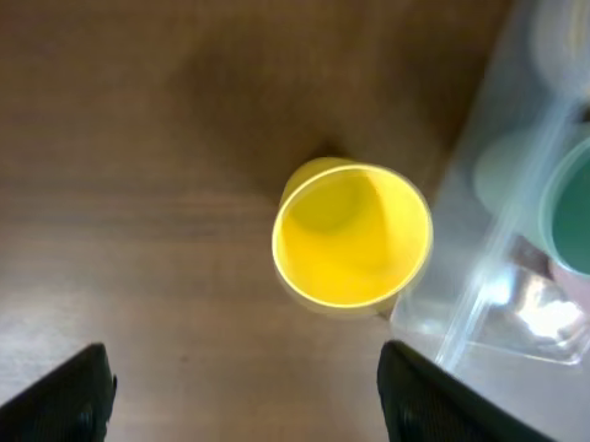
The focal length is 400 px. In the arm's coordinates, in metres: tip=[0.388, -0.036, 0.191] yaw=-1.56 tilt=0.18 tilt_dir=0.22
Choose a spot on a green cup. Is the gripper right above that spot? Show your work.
Green cup: pixel (580, 222)
Spot straight below the gripper: (259, 193)
Gap right in the picture ≈ 0.167 m
Gap up in the picture ≈ 0.004 m
Picture right, in the arm's axes = (cos(yaw), sin(yaw)) = (cos(-1.56), sin(-1.56)) = (0.011, -1.000)
Picture up, in the arm's axes = (-sin(yaw), cos(yaw)) = (1.000, 0.011)
Move = gap right × picture right + gap up × picture up = 0.167 × (0.011, -1.000) + 0.004 × (1.000, 0.011) = (0.006, -0.167) m
New position = tip + move = (0.388, -0.036) + (0.006, -0.167) = (0.394, -0.203) m
Distance to move = √(0.006² + (-0.167)²) = 0.167 m
Lined up (within 0.02 m)? 0.167 ≥ 0.02, so no
